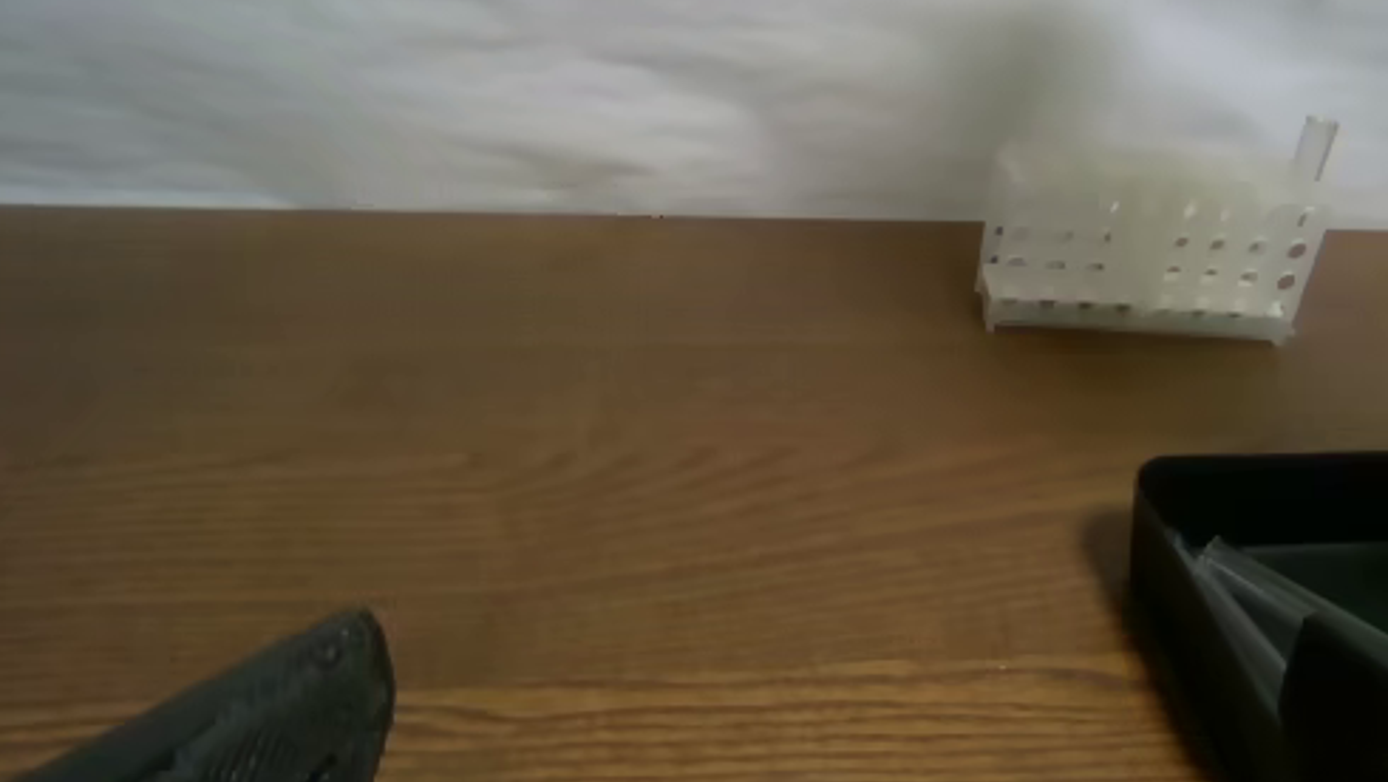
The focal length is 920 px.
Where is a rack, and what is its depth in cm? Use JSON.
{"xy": [1151, 245], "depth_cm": 50.0}
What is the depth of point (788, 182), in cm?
63.2
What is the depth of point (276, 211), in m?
0.598
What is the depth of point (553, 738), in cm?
28.6
